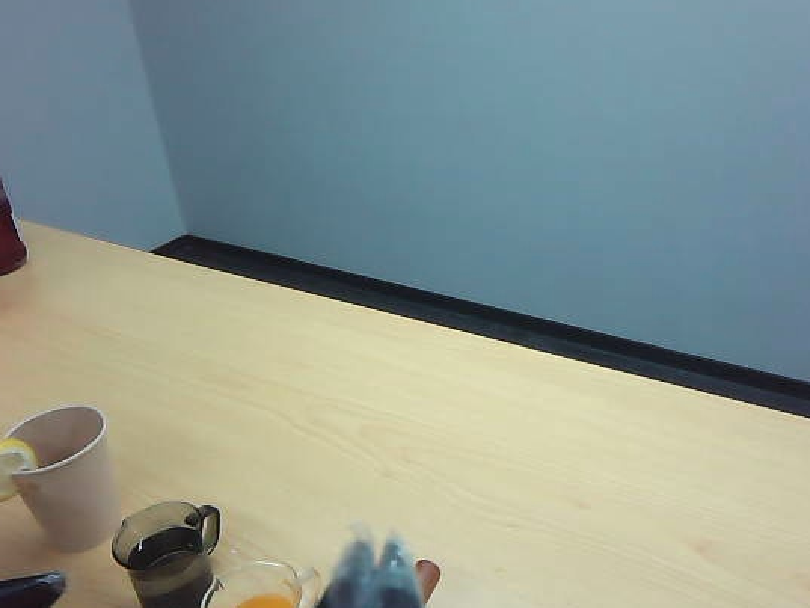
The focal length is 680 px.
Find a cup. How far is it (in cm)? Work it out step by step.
Location: (70, 494)
Opposite edges: (52, 409), (75, 549)
Size in the image = √((75 - 52)² + (549 - 409)²) = 142 px
Actual size ≈ 10.8 cm
Depth = focal length · actual size / size in the image = 680 · 10.8 / 142 = 51.7 cm
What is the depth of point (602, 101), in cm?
162.3
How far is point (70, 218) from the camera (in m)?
2.183
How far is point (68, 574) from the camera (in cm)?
51.5
